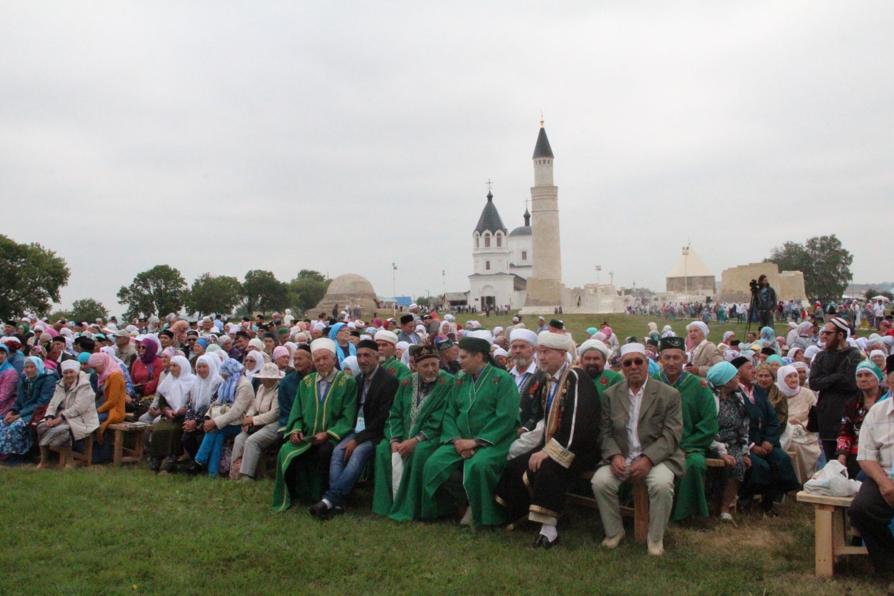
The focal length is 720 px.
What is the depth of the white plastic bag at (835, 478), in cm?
473.4
